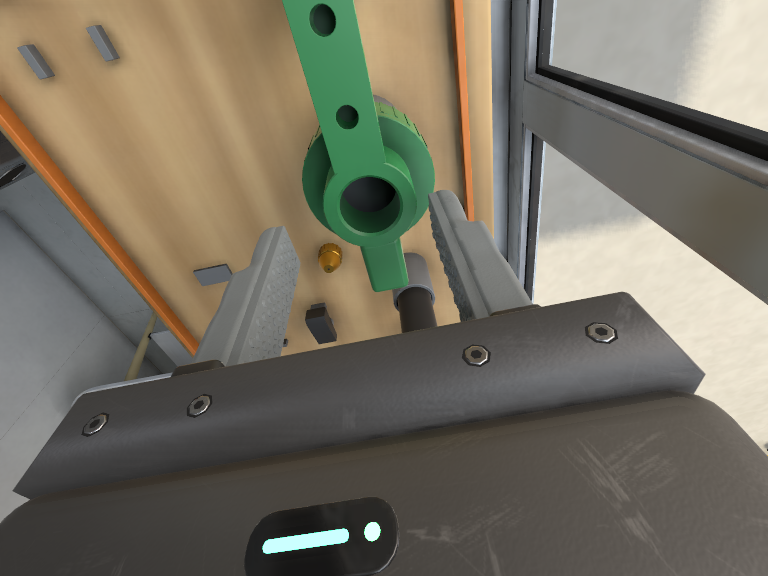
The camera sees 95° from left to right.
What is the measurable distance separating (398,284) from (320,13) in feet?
0.38

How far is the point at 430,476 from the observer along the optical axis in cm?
4.6

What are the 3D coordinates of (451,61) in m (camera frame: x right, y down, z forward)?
(0.042, -0.139, 0.217)

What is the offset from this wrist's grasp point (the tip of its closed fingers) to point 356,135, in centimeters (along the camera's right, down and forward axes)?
(-0.1, -3.5, -1.2)

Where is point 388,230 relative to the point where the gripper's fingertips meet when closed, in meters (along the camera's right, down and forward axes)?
(0.012, -0.002, 0.015)

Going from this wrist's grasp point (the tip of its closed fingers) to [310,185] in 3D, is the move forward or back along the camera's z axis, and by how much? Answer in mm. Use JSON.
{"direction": "forward", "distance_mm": 24}

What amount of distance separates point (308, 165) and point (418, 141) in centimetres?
5.3

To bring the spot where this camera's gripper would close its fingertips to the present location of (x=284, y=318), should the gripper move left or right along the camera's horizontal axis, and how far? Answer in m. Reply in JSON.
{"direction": "left", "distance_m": 0.026}

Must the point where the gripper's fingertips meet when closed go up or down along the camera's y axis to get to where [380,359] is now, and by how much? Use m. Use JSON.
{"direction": "down", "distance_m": 0.038}

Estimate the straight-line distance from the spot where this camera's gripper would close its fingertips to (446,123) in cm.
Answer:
13.5

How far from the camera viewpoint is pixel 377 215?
0.590ft

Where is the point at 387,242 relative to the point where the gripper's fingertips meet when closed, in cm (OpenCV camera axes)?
(1.2, 0.3, 1.9)

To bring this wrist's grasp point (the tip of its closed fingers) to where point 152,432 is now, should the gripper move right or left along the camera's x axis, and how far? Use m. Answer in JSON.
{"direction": "left", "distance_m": 0.031}

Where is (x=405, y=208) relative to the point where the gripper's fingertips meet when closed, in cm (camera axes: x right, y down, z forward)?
(2.0, -1.1, 0.8)

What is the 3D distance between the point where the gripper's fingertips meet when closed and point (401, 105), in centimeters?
12.6

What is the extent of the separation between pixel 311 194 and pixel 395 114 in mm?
55

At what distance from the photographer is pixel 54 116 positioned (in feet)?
0.74

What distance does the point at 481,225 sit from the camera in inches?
4.50

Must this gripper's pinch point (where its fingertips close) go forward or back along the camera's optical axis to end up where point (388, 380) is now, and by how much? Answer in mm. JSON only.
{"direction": "back", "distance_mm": 90}

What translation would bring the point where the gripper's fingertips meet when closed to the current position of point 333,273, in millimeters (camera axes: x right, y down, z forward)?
(-35, 12, 162)
